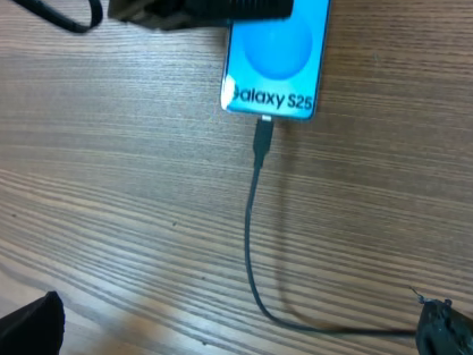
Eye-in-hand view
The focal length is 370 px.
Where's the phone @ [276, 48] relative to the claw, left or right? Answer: Right.
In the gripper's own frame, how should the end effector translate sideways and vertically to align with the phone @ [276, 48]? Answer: 2.3 centimetres to the right, 4.9 centimetres up.
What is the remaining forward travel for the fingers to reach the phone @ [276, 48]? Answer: 20.5 centimetres.
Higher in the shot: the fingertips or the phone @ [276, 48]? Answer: The phone @ [276, 48].
